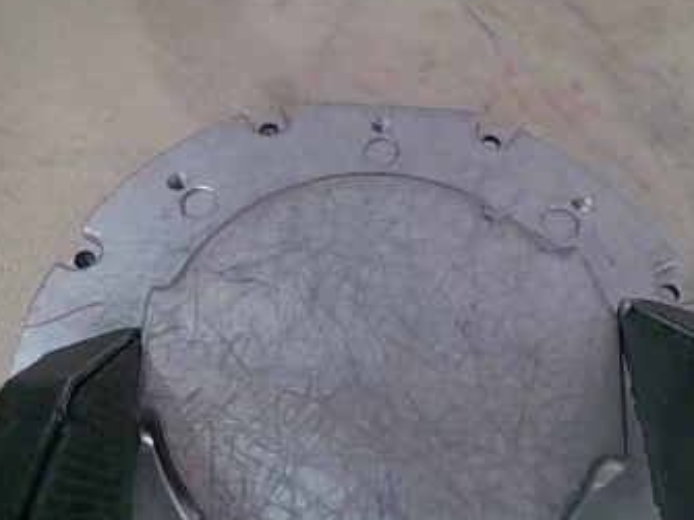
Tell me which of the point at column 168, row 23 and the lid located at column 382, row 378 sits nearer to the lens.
the lid located at column 382, row 378
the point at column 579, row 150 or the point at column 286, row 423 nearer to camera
the point at column 286, row 423
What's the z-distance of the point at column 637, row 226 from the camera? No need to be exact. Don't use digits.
twelve centimetres
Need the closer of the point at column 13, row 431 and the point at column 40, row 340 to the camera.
the point at column 13, row 431
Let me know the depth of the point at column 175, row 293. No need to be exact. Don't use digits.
eleven centimetres
